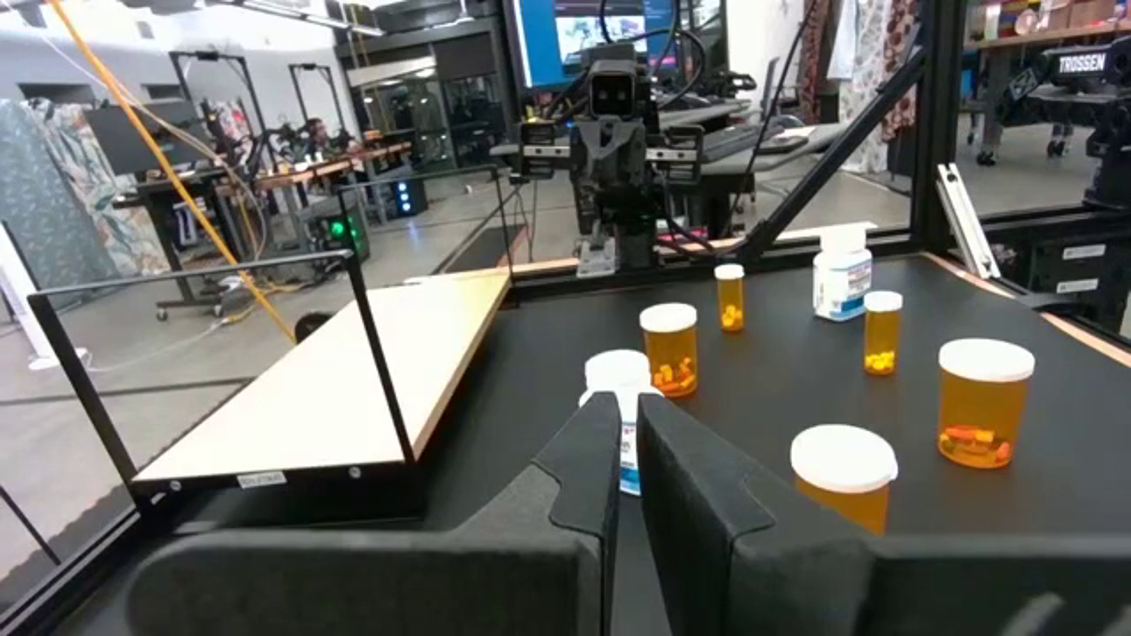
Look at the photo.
[INFO] required jaw opening for the white bottle at pixel (x=842, y=264): 5 cm
[INFO] the white bottle at pixel (x=842, y=264) or the white cap at pixel (x=842, y=458) in front: the white cap
[INFO] the white cap at pixel (x=842, y=458) / the white bottle at pixel (x=842, y=264) distance: 32 cm
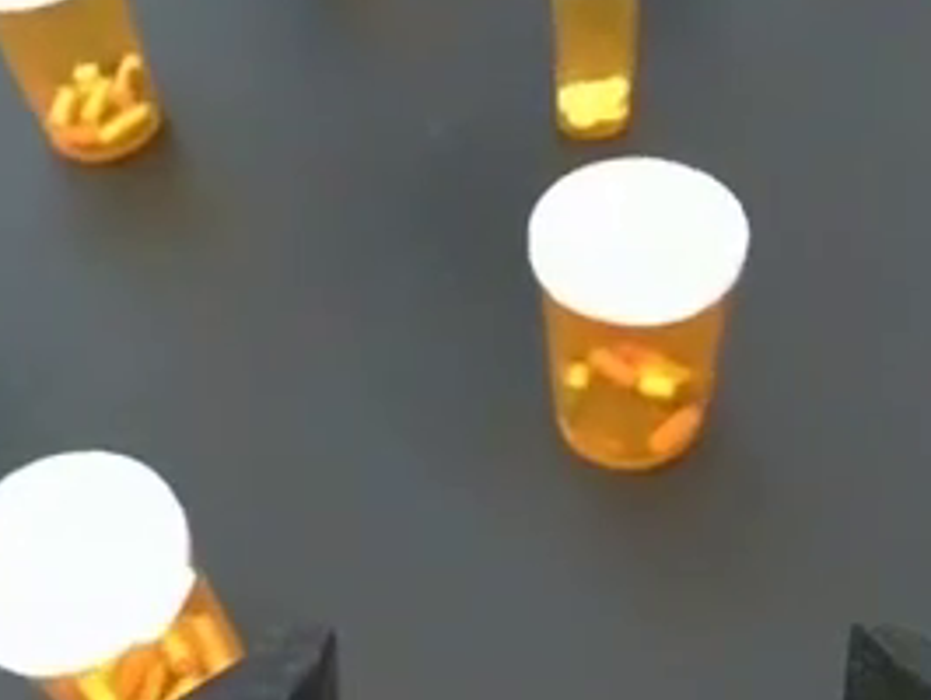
[INFO] required jaw opening for the white cap at pixel (x=638, y=236): 5 cm
